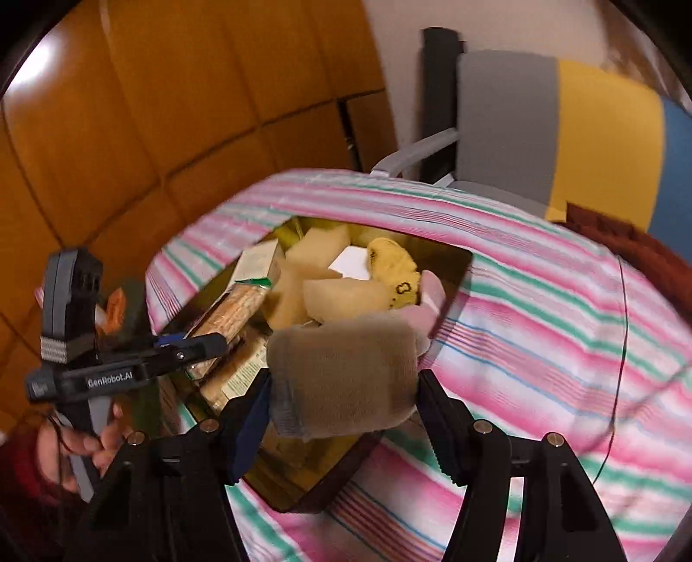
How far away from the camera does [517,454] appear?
6.2 centimetres

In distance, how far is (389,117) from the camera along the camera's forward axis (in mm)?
1142

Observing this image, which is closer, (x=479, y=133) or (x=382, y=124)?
(x=479, y=133)

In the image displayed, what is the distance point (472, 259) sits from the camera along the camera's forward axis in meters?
0.231

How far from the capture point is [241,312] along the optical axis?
0.204 m

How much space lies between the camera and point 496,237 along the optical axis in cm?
31.2

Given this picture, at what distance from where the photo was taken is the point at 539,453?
5.8 centimetres

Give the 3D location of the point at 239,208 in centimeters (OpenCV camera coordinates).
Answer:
(-26.8, -24.0, 61.3)

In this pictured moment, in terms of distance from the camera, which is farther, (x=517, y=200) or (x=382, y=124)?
(x=382, y=124)

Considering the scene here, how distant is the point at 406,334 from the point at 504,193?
0.901 m

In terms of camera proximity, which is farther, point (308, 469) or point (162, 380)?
point (162, 380)

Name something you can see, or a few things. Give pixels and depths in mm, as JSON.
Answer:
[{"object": "rolled brown sock", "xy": [342, 376], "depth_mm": 113}]

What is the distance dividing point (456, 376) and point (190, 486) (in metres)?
0.212

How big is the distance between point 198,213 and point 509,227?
845 mm

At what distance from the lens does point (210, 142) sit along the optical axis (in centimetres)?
65.4

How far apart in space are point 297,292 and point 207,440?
187 mm

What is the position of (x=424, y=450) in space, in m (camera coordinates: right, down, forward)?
(0.061, 0.113, 0.173)

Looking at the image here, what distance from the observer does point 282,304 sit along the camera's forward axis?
24.6 centimetres
